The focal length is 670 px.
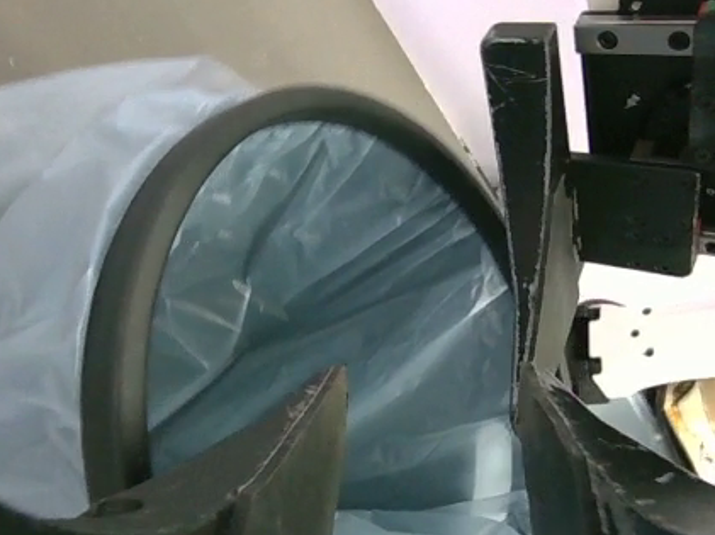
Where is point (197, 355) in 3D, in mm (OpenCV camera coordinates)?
(-73, 41, 314)

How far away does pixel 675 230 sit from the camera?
8.11 inches

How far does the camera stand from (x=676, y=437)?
3.180 ft

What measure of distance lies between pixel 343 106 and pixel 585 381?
1.257 feet

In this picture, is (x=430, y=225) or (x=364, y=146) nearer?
(x=364, y=146)

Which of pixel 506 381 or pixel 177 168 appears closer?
pixel 177 168

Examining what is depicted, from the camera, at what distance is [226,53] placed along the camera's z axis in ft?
1.710

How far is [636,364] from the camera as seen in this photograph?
488 millimetres

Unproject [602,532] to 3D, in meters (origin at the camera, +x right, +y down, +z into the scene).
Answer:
(0.028, 0.031, 0.073)

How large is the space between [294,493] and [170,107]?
106mm

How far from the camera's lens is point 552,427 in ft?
0.339

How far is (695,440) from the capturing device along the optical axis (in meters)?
0.991

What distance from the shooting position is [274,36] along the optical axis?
566mm

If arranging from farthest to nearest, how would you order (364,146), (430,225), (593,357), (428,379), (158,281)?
(593,357) > (428,379) > (430,225) > (364,146) > (158,281)

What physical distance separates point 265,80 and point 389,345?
33.1cm

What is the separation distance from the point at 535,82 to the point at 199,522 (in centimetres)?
15.9

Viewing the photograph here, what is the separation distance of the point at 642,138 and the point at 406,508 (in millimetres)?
166

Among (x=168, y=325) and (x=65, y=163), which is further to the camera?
(x=168, y=325)

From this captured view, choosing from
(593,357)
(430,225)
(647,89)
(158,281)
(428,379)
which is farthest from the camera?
(593,357)

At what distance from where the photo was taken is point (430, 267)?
0.252m

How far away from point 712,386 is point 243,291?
2.983ft

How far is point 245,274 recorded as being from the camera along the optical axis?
0.277 meters

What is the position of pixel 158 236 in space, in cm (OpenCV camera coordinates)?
(-4.1, -0.6, 14.3)
